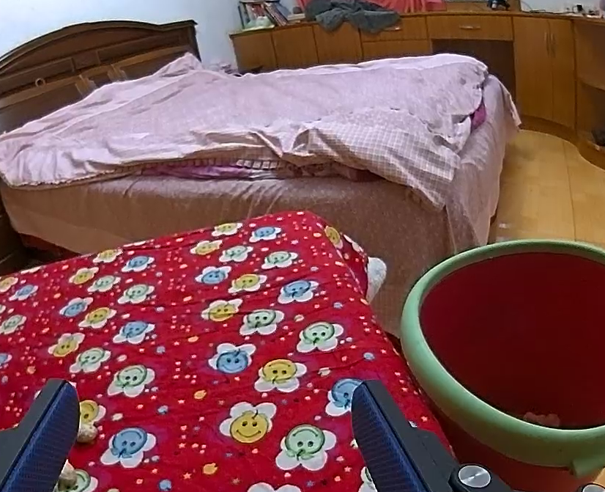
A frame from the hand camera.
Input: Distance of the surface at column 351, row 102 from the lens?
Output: 1429 mm
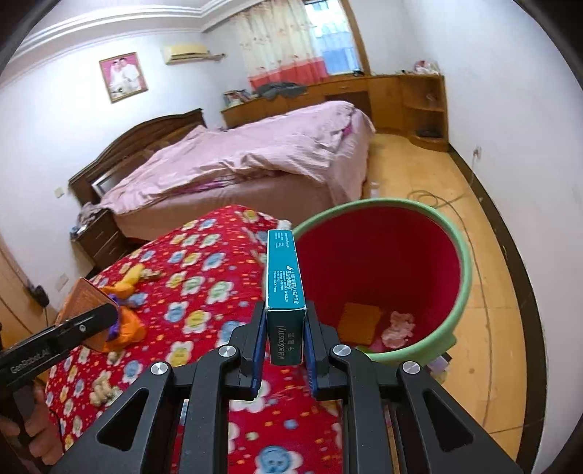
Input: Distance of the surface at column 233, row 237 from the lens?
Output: 385 mm
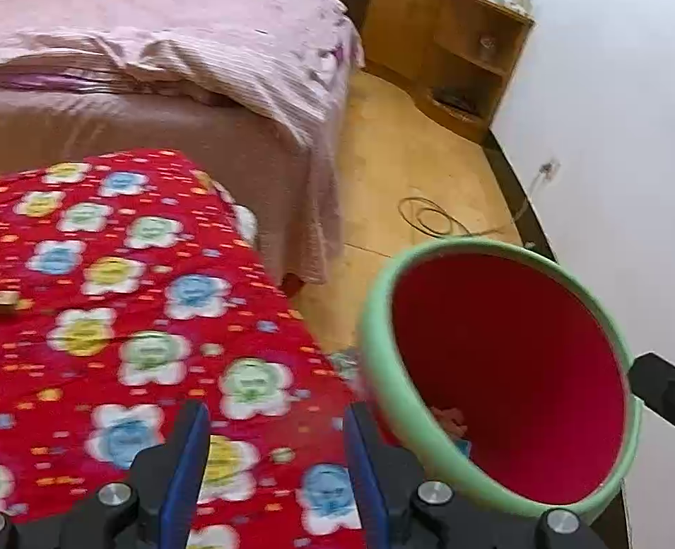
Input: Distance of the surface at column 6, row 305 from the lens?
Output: 204 mm
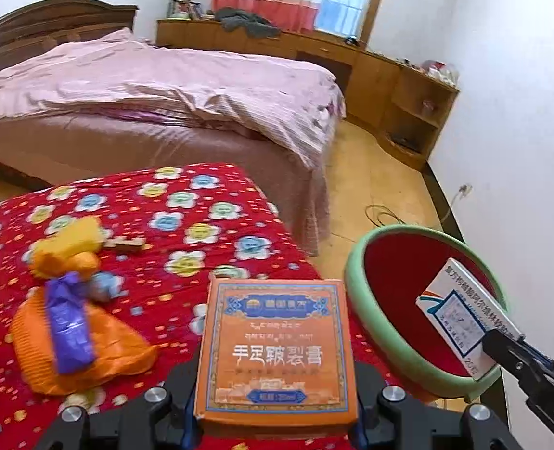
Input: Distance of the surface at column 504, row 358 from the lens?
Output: 133 mm
